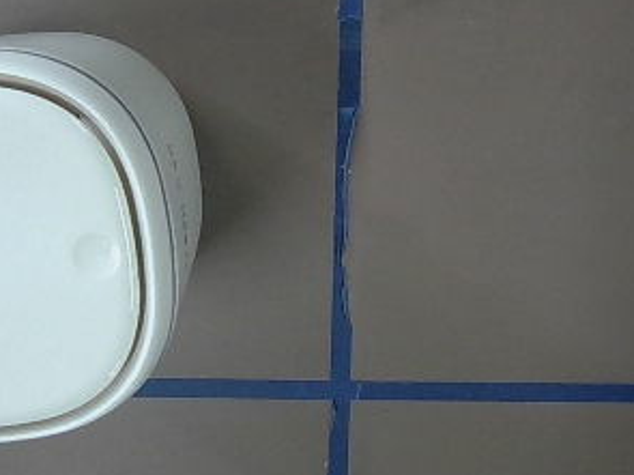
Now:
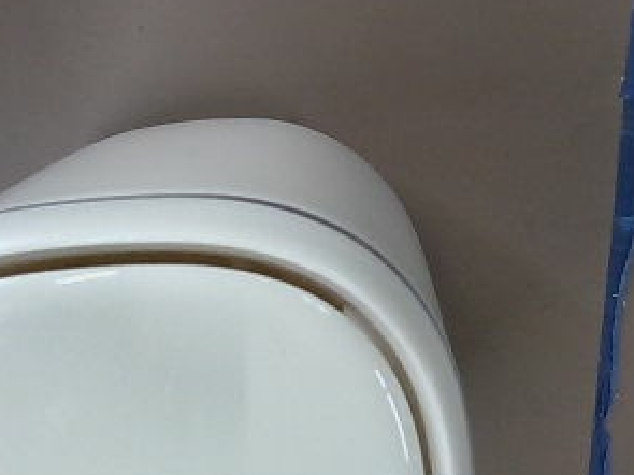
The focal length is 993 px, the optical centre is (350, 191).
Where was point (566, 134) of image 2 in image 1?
[300, 47]
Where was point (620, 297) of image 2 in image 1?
[346, 167]
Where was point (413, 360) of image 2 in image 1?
[120, 146]
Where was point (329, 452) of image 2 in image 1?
[71, 203]
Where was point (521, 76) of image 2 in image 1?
[266, 6]
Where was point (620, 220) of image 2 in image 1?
[342, 110]
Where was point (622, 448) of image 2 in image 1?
[355, 279]
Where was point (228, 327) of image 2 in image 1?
[5, 123]
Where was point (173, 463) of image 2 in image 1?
out of view
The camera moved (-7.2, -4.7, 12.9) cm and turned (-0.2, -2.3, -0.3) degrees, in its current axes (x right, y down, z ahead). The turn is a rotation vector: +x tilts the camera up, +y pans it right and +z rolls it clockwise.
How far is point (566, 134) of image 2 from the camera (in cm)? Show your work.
In image 1: (300, 47)
Lens distortion: small
Corrected for the turn = (300, 47) rotated by (0.2, 2.3, 0.3) degrees = (341, 43)
Disparity in x = 341 − 566 = -225 px
Pixels from centre = 341 − 350 = -9 px
Depth = (focal length × move right − pixels from centre × move ahead) ÷ disparity = (993 × (-7.2) − (-9) × 12.9) ÷ (-225) = (-7149.6 − (-116.1)) ÷ (-225) = -7033.5 ÷ (-225) = 31.3 cm
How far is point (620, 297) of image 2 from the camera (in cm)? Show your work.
In image 1: (346, 167)
Lens distortion: small
Corrected for the turn = (346, 167) rotated by (0.2, 2.3, 0.3) degrees = (386, 164)
Disparity in x = 386 − 620 = -234 px
Pixels from centre = 386 − 350 = 36 px
Depth = (focal length × move right − pixels from centre × move ahead) ÷ disparity = (993 × (-7.2) − 36 × 12.9) ÷ (-234) = (-7149.6 − 464.4) ÷ (-234) = -7614 ÷ (-234) = 32.5 cm
